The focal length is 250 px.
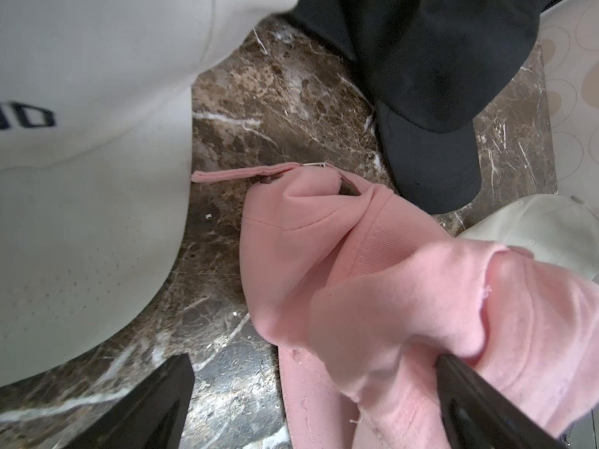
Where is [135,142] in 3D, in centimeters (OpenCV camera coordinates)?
(-8.1, -3.8, 12.9)

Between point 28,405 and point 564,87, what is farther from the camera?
point 564,87

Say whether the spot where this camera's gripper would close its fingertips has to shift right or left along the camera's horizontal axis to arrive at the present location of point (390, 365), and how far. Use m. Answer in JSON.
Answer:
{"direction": "right", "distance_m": 0.030}

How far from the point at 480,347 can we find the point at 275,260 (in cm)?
9.3

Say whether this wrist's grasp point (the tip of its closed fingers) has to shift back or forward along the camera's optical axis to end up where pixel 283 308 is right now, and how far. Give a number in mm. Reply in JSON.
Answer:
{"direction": "forward", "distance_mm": 40}

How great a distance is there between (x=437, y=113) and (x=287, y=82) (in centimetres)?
12.7

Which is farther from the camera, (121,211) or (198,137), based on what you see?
(198,137)

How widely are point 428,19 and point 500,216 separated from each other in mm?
239

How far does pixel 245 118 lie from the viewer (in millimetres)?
168

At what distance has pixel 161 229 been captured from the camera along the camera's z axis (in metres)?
0.136

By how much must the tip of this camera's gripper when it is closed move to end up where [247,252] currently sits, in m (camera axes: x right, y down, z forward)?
(-0.033, -0.036, 0.045)

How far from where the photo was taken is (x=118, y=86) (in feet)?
0.269

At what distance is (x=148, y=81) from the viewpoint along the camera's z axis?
8.7cm

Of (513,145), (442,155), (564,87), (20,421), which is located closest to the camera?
(20,421)

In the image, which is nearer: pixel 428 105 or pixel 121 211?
pixel 121 211

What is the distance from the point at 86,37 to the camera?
0.206ft

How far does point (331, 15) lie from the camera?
17.2cm

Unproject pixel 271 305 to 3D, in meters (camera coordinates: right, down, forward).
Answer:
(-0.014, 0.040, 0.134)

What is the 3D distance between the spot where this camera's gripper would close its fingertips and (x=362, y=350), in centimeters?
2.2

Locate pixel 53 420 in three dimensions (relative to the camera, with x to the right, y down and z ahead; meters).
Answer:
(-0.107, 0.080, 0.115)

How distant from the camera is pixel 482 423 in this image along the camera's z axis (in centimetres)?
6.8

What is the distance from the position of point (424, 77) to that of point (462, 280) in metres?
0.150

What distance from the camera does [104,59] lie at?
0.228 feet

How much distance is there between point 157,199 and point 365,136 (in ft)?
0.558

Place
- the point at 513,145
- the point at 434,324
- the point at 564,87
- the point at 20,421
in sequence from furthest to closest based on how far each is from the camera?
the point at 564,87 → the point at 513,145 → the point at 20,421 → the point at 434,324

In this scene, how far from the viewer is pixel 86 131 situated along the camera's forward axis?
104 millimetres

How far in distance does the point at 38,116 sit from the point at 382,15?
0.181m
